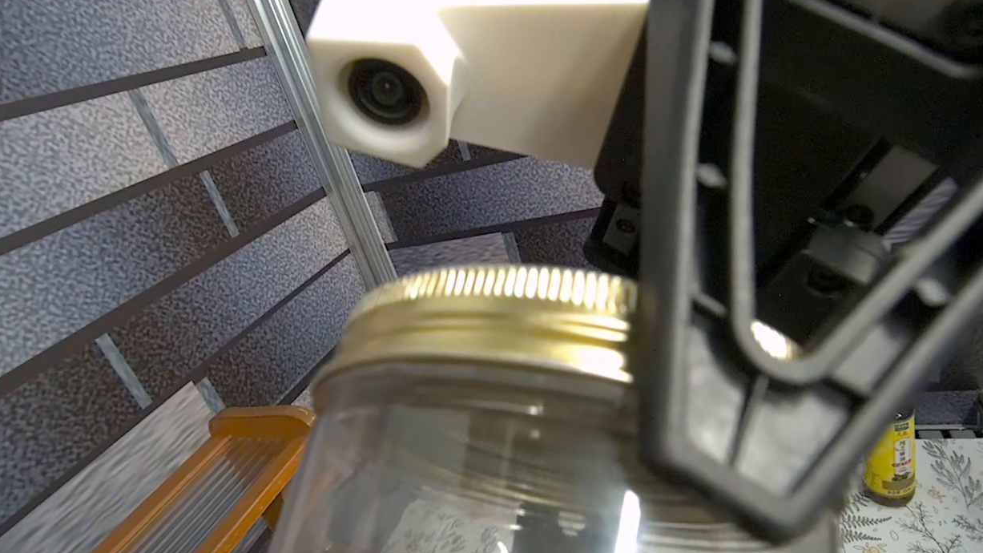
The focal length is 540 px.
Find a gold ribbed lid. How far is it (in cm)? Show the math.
Location: (511, 314)
Endpoints: (478, 362), (479, 266)
Size in the image = sqrt((479 - 478)^2 + (362 - 266)^2) = 96 px
Physical size: about 1.1 cm
Depth = focal length * physical size / size in the image = 540 * 1.1 / 96 = 6.2 cm
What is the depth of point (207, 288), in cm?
56.8
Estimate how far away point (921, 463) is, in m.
0.570
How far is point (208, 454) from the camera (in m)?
0.403
